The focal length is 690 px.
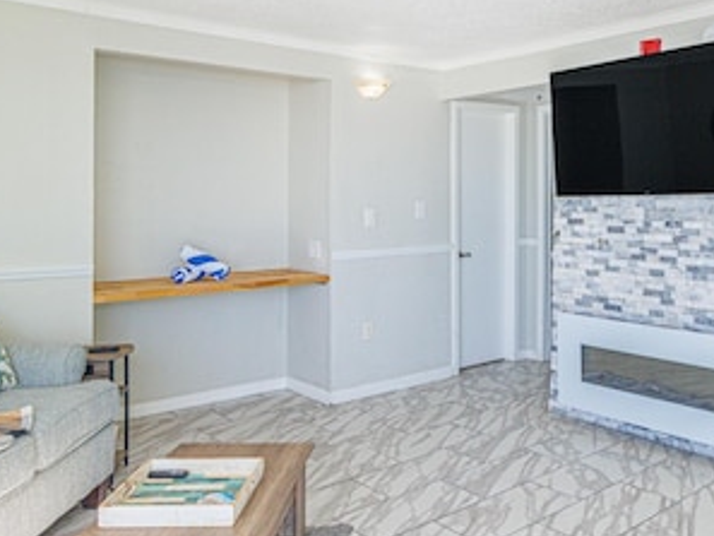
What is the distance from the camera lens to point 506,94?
4.67 metres

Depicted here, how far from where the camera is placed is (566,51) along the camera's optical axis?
12.7ft

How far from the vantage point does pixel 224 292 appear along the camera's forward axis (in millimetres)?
4383

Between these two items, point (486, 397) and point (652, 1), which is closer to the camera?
point (652, 1)

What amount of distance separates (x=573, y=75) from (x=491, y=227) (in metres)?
1.85

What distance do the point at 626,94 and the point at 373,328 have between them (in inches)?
89.6

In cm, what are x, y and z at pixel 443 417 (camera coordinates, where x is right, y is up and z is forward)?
(55, -89, 423)

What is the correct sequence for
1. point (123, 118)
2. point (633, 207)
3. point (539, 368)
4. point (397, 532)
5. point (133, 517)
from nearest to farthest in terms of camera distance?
point (133, 517) → point (397, 532) → point (633, 207) → point (123, 118) → point (539, 368)

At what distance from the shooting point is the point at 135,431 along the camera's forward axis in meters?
4.20

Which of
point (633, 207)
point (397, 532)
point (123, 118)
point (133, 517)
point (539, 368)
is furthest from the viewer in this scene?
point (539, 368)

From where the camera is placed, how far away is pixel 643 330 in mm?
3570

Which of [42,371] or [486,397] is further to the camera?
[486,397]

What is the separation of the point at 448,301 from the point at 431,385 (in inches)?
24.2

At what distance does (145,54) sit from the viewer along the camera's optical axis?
3.82 metres

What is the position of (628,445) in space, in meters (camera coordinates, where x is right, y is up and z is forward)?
(1.46, -0.95, 3.59)

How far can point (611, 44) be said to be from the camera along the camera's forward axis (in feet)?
11.8

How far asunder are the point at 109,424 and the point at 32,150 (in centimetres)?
139

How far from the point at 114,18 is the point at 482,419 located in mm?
3007

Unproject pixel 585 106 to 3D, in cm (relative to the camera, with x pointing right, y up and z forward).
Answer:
(129, 90, 366)

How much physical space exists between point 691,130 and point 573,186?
840 mm

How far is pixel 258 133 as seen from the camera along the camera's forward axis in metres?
4.80

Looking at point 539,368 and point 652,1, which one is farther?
point 539,368

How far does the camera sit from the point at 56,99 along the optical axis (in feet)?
11.9
